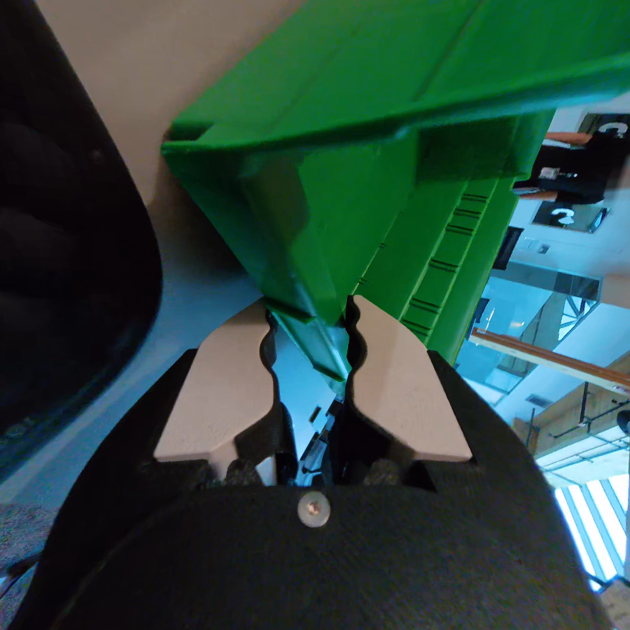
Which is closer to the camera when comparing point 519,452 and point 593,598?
point 593,598

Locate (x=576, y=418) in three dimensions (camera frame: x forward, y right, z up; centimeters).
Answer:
(484.8, 454.3, -181.5)

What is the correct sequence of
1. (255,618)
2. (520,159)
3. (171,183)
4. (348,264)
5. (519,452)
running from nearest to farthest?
(255,618), (519,452), (171,183), (348,264), (520,159)

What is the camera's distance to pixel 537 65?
53 mm

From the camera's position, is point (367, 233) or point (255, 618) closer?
point (255, 618)

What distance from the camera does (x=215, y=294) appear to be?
12.4 centimetres

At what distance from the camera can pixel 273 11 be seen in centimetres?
10.2

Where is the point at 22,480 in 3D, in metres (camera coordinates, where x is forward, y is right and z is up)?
(0.082, -0.088, -0.050)

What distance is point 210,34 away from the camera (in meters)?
0.09

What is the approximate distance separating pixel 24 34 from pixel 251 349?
0.08 metres

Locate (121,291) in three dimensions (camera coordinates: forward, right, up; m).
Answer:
(0.073, -0.051, 0.006)

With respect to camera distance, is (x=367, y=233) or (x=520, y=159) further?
(x=520, y=159)

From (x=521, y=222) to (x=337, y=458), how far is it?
5.75 metres

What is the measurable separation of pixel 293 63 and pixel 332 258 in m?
0.11

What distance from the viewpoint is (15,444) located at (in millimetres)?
64

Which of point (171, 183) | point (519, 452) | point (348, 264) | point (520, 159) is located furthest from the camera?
point (520, 159)

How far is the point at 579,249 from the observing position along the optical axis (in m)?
4.38

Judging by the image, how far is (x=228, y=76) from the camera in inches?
3.20

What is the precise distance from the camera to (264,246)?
0.269ft

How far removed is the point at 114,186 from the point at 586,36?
0.10 m

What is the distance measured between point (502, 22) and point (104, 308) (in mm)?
120

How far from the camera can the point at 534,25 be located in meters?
0.06

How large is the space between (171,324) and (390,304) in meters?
0.16
